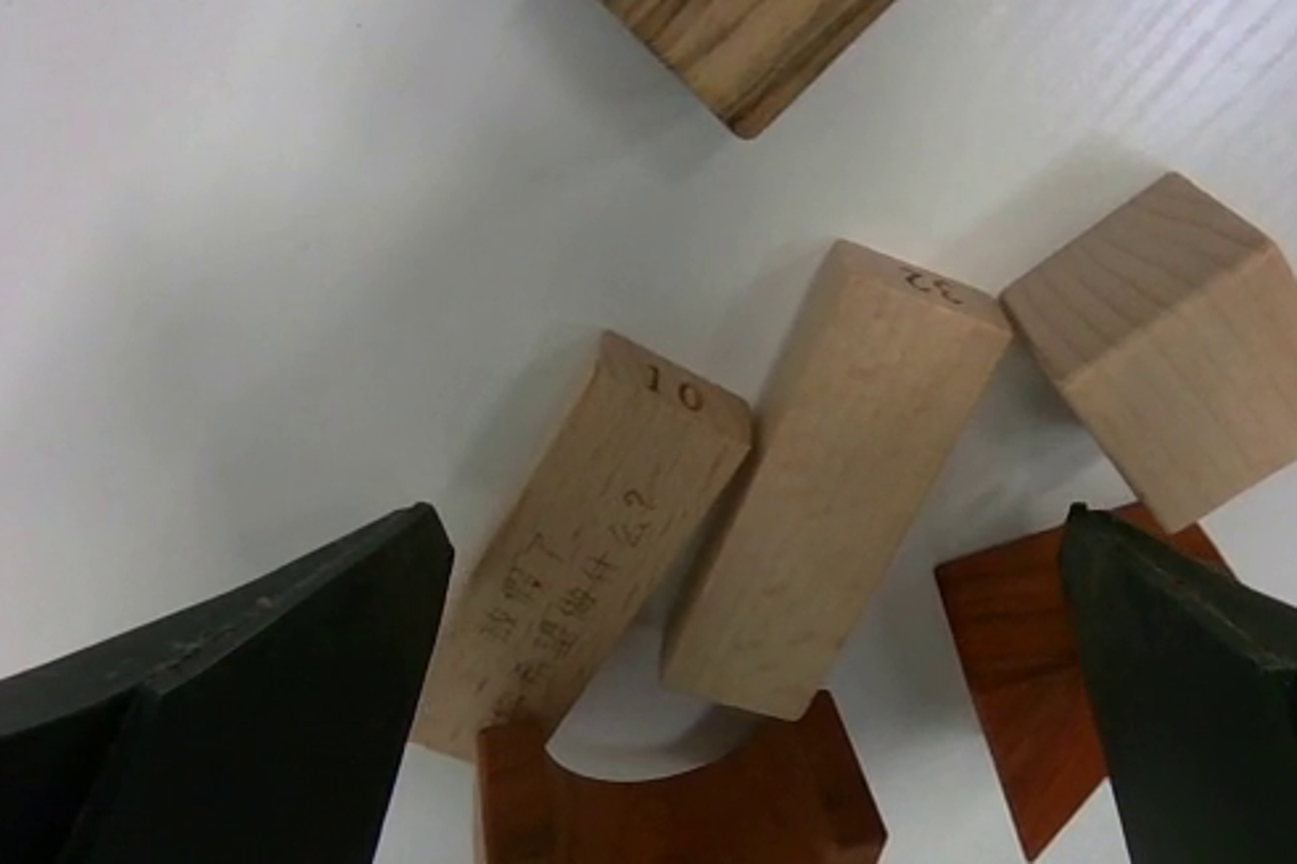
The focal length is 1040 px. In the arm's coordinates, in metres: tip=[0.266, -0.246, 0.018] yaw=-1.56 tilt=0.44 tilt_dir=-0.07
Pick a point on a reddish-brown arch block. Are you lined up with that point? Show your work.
Reddish-brown arch block: pixel (746, 854)
Going straight down, the gripper lands at: (747, 534)
Error right in the image ≈ -0.003 m
Error up in the image ≈ -0.053 m
Image right, in the arm's axes = (cos(yaw), sin(yaw)) = (cos(-1.56), sin(-1.56)) = (0.011, -1.000)
Image up, in the arm's axes = (-sin(yaw), cos(yaw)) = (1.000, 0.011)
Move = error right × image right + error up × image up = -0.003 × (0.011, -1.000) + (-0.053) × (1.000, 0.011) = (-0.053, 0.002) m
Target = tip + move = (0.266, -0.246) + (-0.053, 0.002) = (0.213, -0.244) m
Distance to move = √((-0.053)² + 0.002²) = 0.053 m
Lined up (within 0.02 m)? 0.053 ≥ 0.02, so no
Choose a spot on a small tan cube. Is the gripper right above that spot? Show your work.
Small tan cube: pixel (1174, 326)
Going straight down, the gripper lands at: (747, 534)
Error right in the image ≈ 0.051 m
Error up in the image ≈ 0.036 m
Image right, in the arm's axes = (cos(yaw), sin(yaw)) = (cos(-1.56), sin(-1.56)) = (0.011, -1.000)
Image up, in the arm's axes = (-sin(yaw), cos(yaw)) = (1.000, 0.011)
Move = error right × image right + error up × image up = 0.051 × (0.011, -1.000) + 0.036 × (1.000, 0.011) = (0.037, -0.051) m
Target = tip + move = (0.266, -0.246) + (0.037, -0.051) = (0.303, -0.297) m
Distance to move = √(0.037² + (-0.051)²) = 0.063 m
Lined up (within 0.02 m)? 0.063 ≥ 0.02, so no
